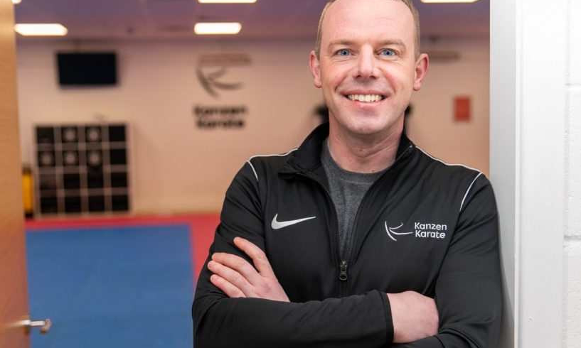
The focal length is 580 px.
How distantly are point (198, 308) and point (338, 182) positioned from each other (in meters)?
0.51

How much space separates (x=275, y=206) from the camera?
5.16ft

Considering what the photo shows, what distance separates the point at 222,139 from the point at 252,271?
9.46 metres

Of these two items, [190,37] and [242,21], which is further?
[190,37]

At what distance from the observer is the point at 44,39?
10.1 metres

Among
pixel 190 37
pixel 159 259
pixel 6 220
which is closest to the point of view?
pixel 6 220

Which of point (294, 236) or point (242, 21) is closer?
point (294, 236)

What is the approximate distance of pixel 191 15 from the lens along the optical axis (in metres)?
8.03

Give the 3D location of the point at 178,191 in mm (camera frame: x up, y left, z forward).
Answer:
(-329, 2124, 10842)

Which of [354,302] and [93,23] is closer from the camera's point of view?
[354,302]

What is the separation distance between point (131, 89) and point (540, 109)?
9942 millimetres

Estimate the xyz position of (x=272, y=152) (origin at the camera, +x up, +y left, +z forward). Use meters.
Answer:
(0.42, 0.34, 11.07)

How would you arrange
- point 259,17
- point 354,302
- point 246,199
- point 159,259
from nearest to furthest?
point 354,302
point 246,199
point 159,259
point 259,17

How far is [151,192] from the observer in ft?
35.3

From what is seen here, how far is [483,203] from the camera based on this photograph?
4.83 ft

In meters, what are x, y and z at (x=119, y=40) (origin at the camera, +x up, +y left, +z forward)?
(2.42, 3.10, 10.35)

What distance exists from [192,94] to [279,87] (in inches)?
64.4

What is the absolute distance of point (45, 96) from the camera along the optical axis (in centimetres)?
1030

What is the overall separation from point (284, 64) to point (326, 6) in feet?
31.0

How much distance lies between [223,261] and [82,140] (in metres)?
9.27

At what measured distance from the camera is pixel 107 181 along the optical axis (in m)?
10.2

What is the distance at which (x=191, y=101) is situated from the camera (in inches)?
420

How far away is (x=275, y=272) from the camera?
1.54m
